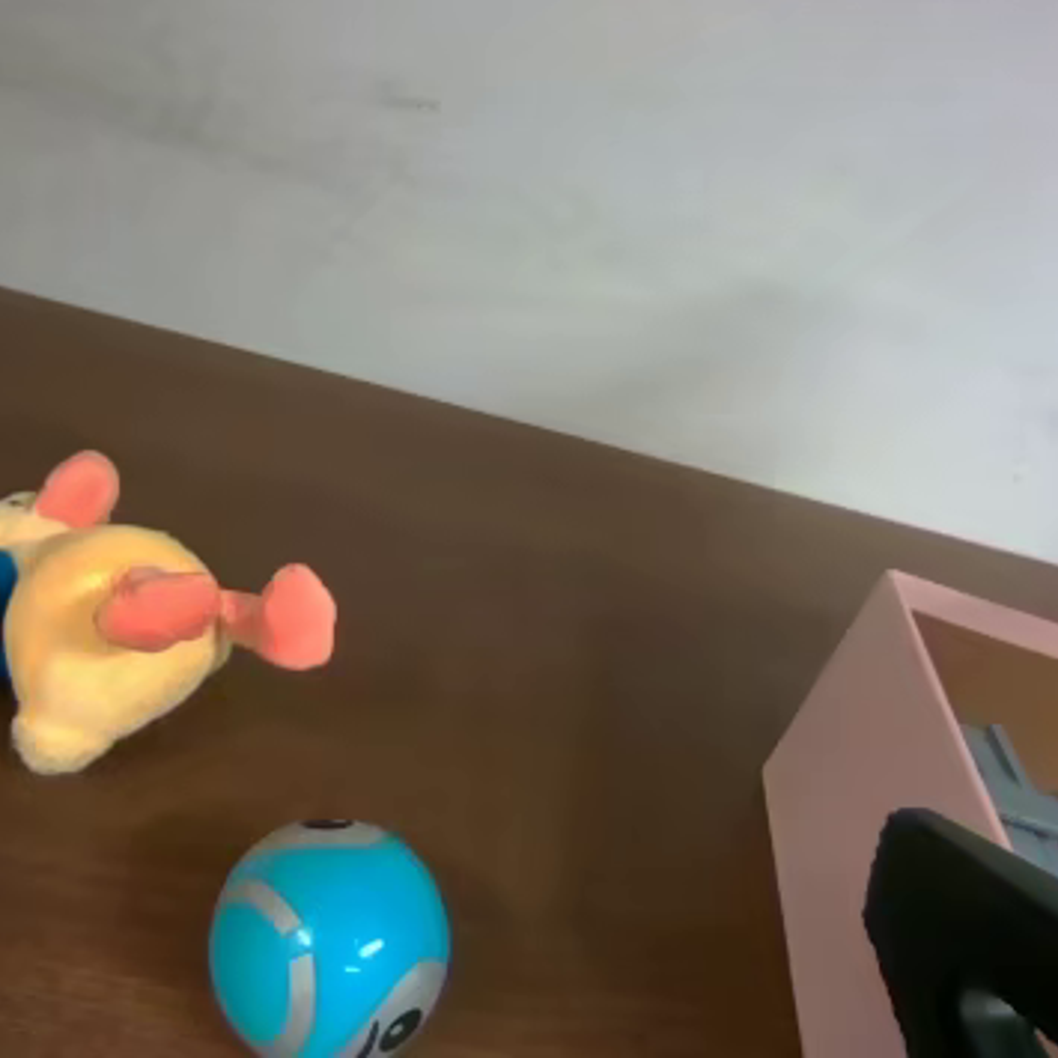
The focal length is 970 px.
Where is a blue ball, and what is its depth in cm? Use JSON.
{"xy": [329, 919], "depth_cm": 21.6}
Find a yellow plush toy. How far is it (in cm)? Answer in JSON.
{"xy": [96, 615], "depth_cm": 25.5}
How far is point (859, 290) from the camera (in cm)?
57.6
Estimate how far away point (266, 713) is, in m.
0.345
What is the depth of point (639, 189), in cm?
55.1
